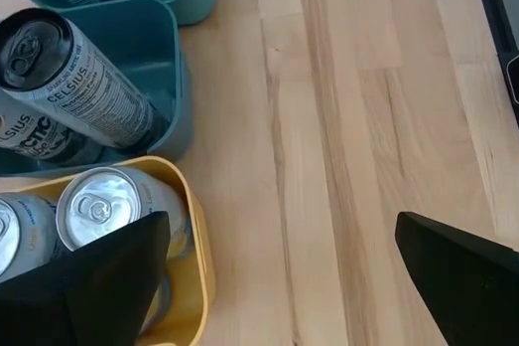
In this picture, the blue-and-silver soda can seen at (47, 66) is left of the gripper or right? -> Aligning the TCP with the blue-and-silver soda can seen at (47, 66) requires a shift to the left.
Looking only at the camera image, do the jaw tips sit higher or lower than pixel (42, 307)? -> In the camera image, the jaw tips appear higher than pixel (42, 307).
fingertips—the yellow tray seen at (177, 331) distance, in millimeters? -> The straight-line distance between the gripper tips and the yellow tray seen at (177, 331) is 224 millimeters.
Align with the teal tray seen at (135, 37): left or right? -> To reach the teal tray seen at (135, 37), the hand has to go left.
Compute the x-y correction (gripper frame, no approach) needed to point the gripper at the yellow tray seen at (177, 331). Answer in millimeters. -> The in-plane displacement from the gripper axis to the yellow tray seen at (177, 331) amounts to 84 millimeters left and 172 millimeters down.
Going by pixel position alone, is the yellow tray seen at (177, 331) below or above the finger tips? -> The yellow tray seen at (177, 331) appears below the finger tips in the photo.
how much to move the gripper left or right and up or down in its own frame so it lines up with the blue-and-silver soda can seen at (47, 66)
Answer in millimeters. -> In the end effector's frame, pointing the fingers straight at the blue-and-silver soda can seen at (47, 66) calls for a shift of 134 millimeters left and 49 millimeters up.
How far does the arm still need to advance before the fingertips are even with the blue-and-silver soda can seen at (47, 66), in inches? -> To be level with the blue-and-silver soda can seen at (47, 66), the gripper must still advance 3.8 inches.
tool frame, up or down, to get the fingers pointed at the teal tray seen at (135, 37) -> In the gripper's frame, pointing straight at the teal tray seen at (135, 37) requires the gripper to move up.
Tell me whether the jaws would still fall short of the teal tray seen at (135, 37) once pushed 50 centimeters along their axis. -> no
